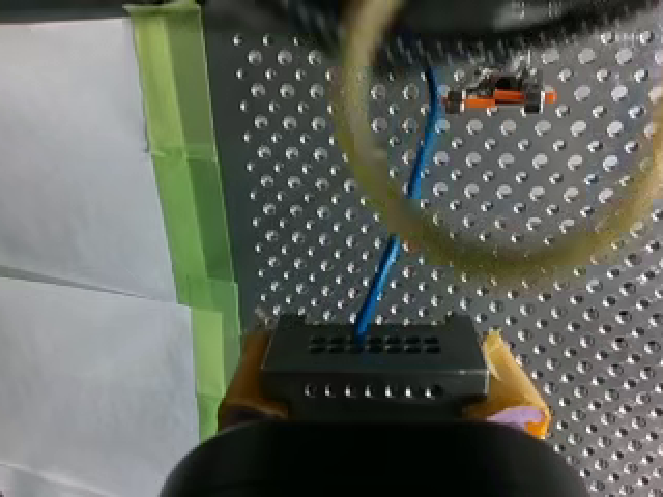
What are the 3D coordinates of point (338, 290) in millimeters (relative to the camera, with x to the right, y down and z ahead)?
(5, 31, 448)

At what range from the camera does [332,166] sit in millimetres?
417

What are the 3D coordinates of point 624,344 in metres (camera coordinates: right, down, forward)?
(0.194, 0.064, 0.404)

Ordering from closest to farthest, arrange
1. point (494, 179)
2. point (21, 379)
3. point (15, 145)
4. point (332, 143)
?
1. point (494, 179)
2. point (332, 143)
3. point (15, 145)
4. point (21, 379)

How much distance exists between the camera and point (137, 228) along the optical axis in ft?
1.573

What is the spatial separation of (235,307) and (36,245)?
0.575 ft

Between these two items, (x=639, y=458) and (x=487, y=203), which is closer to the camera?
(x=487, y=203)

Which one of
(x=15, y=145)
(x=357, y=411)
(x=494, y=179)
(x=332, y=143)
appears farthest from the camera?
(x=15, y=145)

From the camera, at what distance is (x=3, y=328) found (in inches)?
22.42

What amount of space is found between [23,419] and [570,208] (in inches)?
21.43

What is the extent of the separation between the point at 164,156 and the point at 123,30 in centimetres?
8.5

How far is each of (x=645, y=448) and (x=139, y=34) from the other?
44.4 cm

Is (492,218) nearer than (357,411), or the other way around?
(357,411)

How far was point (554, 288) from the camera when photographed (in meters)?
0.402

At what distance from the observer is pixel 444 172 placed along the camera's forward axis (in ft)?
1.291

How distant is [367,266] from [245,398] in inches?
12.38

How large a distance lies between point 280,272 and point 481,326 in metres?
0.149

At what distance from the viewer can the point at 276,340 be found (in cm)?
13.3

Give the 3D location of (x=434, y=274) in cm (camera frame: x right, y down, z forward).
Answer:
(7.0, 1.8, 42.5)

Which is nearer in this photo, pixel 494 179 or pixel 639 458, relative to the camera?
pixel 494 179

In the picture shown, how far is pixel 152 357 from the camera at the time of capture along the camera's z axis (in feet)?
1.731

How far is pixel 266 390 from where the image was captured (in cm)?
12.4

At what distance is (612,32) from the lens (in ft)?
1.111
